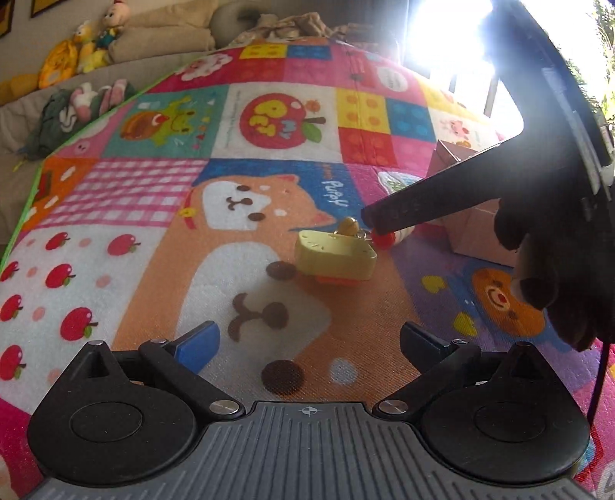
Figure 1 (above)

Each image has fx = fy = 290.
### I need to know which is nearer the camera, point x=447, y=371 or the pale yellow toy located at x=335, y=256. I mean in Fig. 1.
point x=447, y=371

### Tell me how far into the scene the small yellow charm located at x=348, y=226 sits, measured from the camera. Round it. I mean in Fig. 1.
24 cm

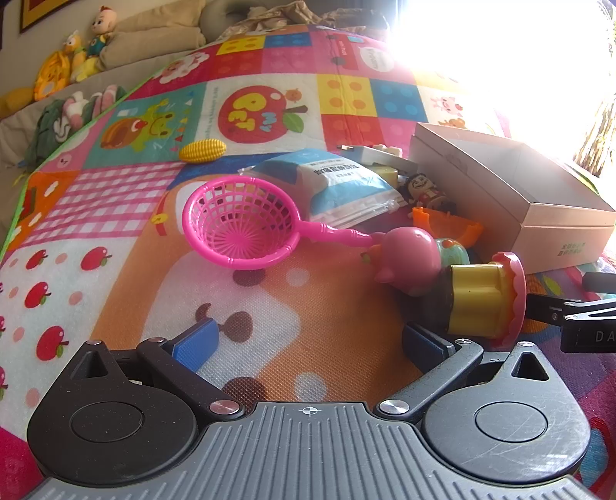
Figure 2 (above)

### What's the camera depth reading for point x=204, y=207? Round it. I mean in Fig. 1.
28 cm

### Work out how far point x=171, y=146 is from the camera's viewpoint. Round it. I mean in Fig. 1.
40 cm

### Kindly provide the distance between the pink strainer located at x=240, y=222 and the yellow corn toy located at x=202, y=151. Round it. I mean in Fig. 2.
20 cm

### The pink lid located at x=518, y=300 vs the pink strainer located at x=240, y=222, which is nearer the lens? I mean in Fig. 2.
the pink lid

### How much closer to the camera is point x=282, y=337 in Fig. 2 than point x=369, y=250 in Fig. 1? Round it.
4 cm

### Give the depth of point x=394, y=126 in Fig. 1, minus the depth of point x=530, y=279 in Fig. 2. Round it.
29 cm

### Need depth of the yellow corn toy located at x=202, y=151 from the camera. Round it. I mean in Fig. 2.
35 cm

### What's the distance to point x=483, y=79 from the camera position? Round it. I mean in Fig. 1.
211 cm

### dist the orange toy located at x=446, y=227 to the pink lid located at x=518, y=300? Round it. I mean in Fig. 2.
9 cm

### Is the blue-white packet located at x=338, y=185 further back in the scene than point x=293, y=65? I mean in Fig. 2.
no

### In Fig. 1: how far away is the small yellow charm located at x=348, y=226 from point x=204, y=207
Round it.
15 cm

